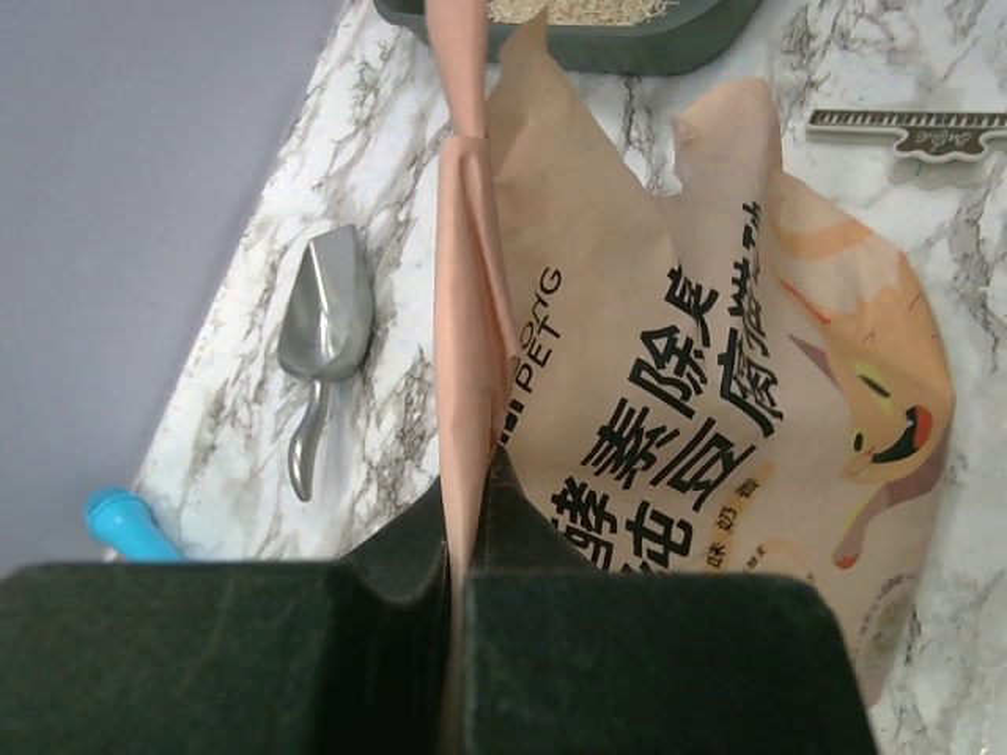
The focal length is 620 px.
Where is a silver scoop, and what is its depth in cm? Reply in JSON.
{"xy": [331, 310], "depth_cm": 50.7}
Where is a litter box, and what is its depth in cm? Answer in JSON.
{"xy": [680, 40], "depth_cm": 40.0}
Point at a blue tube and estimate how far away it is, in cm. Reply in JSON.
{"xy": [120, 519], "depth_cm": 54.1}
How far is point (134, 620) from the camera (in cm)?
3.3
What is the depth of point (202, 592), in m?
0.033
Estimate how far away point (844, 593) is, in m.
0.235
